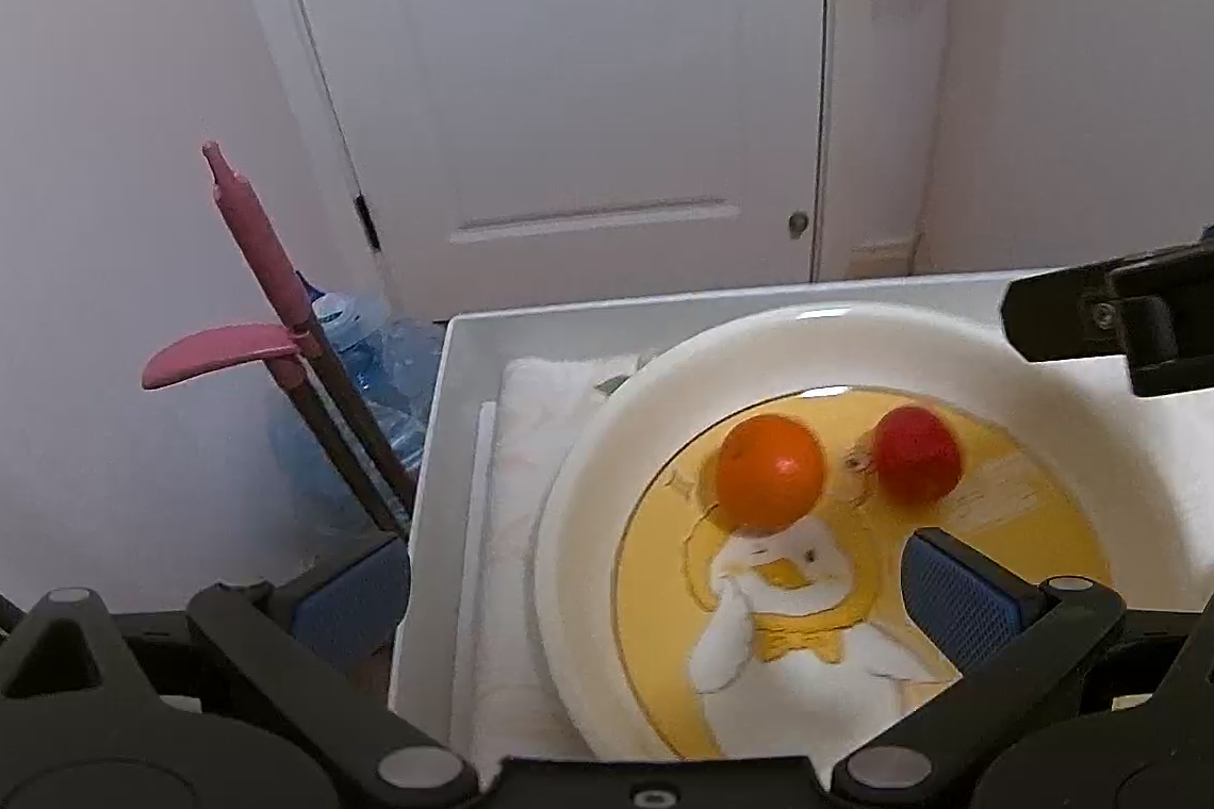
Operator: Determine the physical width of the orange at 770,468. Use centimeters. Use a full sentence.
Robot: Side to side, the width of the orange at 770,468 is about 3.4 centimetres.
Operator: In this image, which is closer: the orange at 770,468 or the cream plate? Use a full sentence.
Robot: Weighing the orange at 770,468 against the cream plate for camera distance, the nearer is the orange.
Operator: The red fruit at 918,459 is how far from the camera? Use centimeters. Use a full sentence.
Robot: The range from the camera to the red fruit at 918,459 is 24.5 centimetres.
Operator: Measure the cream plate at 775,353 to the orange at 770,468, straight line. Use centimeters. Use a full sentence.
Robot: Going straight from the cream plate at 775,353 to the orange at 770,468 covers 5.9 centimetres.
